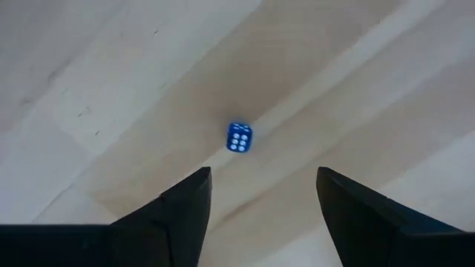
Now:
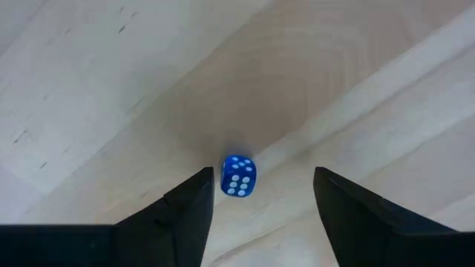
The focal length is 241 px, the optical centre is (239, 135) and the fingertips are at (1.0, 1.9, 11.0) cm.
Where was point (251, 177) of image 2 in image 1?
[249, 136]
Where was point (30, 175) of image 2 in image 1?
[86, 141]
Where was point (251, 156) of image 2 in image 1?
[250, 122]
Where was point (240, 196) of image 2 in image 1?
[240, 151]
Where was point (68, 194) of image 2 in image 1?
[112, 157]
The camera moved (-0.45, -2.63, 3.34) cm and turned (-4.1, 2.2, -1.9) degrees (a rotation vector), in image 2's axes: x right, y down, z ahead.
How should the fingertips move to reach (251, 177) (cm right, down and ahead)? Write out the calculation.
Match in image 1: (249, 136)
Lens distortion: small
Corrected for the turn = (249, 136) rotated by (4.1, -2.2, 1.9) degrees = (240, 119)
Parallax in y = 119 - 177 = -58 px
Pixels from centre = 119 - 135 = -16 px
Depth = (focal length * move down - pixels from centre * move ahead) / parallax = (241 * (-2.63) - (-16) * 3.34) / (-58) = (-633.83 - (-53.44)) / (-58) = -580.39 / (-58) = 10.0 cm
Right of the camera = (x - centre x) * depth / focal length = (251 - 239) * 10.0 / 241 = 0.5 cm
Down from the camera = (y - centre y) * depth / focal length = (177 - 135) * 10.0 / 241 = 1.7 cm
Offset = (right, down, depth) - fingertips = (0.5, 1.7, 10.0) - (1.0, 1.9, 11.0) = (-0.5, -0.2, -1.0) cm
Would the fingertips close on that exact spot? yes
